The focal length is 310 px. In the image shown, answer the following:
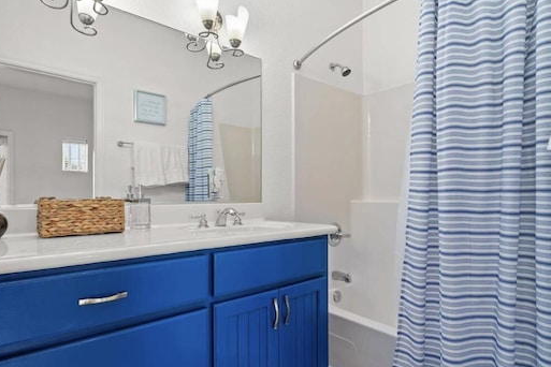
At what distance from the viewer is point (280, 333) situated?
3.97 feet

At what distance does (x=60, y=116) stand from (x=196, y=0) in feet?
2.90

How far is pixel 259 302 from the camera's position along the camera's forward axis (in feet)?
3.74

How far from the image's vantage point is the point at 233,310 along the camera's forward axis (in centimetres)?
105

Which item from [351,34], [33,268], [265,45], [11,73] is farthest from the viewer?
[351,34]

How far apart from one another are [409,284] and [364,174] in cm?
125

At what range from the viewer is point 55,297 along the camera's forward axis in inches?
27.4

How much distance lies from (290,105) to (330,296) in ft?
4.30

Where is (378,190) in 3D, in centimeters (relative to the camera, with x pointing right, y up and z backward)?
(74, -5, -231)

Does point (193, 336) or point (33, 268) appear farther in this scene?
point (193, 336)

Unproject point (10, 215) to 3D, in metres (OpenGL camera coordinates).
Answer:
(-0.96, -0.11, -1.08)

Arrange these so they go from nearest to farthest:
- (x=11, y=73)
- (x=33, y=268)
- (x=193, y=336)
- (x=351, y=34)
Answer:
1. (x=33, y=268)
2. (x=193, y=336)
3. (x=11, y=73)
4. (x=351, y=34)

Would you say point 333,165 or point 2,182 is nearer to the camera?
point 2,182

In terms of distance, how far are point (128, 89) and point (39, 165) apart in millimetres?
483

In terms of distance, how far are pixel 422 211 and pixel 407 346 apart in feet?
1.79

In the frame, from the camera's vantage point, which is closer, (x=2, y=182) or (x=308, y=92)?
(x=2, y=182)

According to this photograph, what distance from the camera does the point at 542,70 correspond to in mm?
1047

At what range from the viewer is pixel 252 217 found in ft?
5.85

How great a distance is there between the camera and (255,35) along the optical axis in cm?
186

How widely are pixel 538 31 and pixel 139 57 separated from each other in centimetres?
151

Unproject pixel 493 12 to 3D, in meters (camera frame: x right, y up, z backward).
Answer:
(0.78, 0.62, -1.20)

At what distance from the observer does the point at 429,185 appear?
1269mm

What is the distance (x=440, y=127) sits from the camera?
4.03 feet
